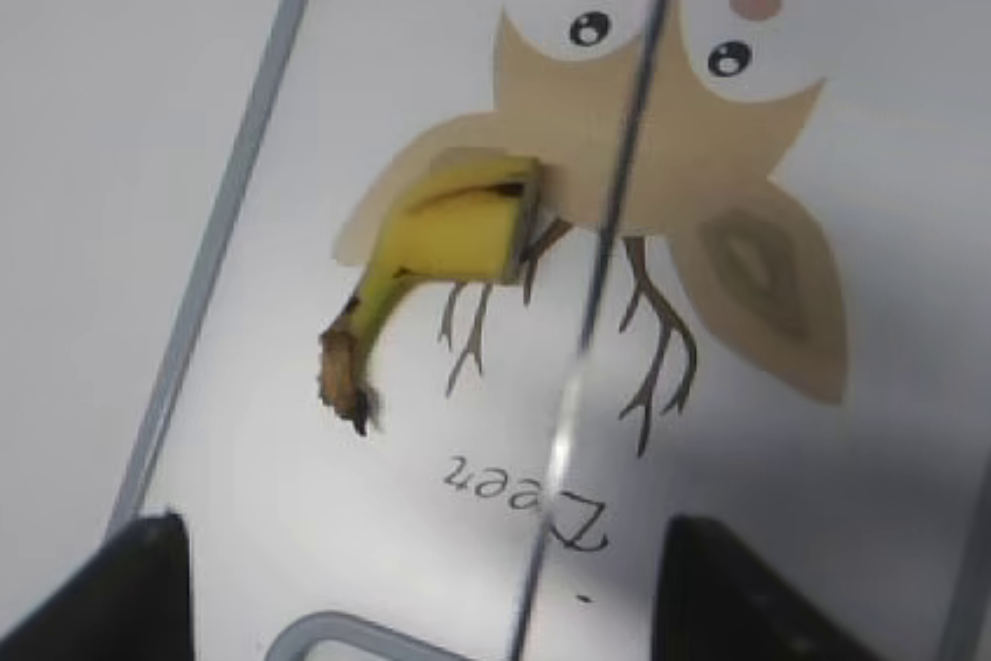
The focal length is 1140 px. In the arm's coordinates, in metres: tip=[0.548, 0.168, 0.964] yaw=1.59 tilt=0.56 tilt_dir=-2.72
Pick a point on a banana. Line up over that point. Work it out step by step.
Banana: pixel (452, 241)
Going straight down, the gripper lands at: (576, 529)
Offset right in the picture: about -0.029 m
Offset up in the picture: about 0.074 m
Picture right, in the arm's axes = (cos(yaw), sin(yaw)) = (cos(1.59), sin(1.59)) = (-0.019, 1.000)
Picture up, in the arm's axes = (-sin(yaw), cos(yaw)) = (-1.000, -0.019)
Move = offset right * picture right + offset up * picture up = -0.029 * (-0.019, 1.000) + 0.074 * (-1.000, -0.019) = (-0.073, -0.030) m
Goal = tip + move = (0.548, 0.168) + (-0.073, -0.030) = (0.475, 0.138) m
Length of the move = sqrt((-0.073)^2 + (-0.030)^2) = 0.079 m
Lined up before the move (within 0.02 m)? 0.079 >= 0.02, so no
